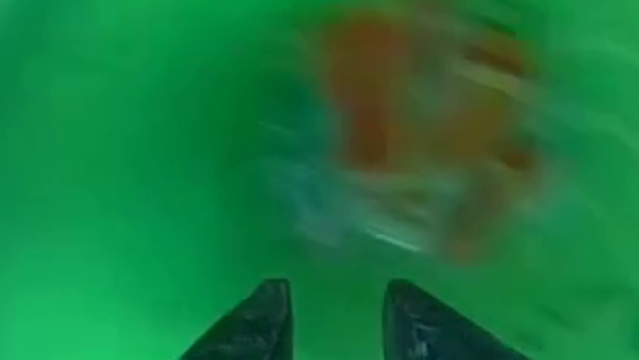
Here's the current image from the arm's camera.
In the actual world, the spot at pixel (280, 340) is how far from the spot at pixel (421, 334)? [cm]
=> 1.8cm.
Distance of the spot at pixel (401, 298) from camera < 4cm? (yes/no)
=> No.
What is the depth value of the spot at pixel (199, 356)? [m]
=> 0.074m.
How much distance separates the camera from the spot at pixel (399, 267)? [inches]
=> 7.6in.
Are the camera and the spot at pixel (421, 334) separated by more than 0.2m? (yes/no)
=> No.
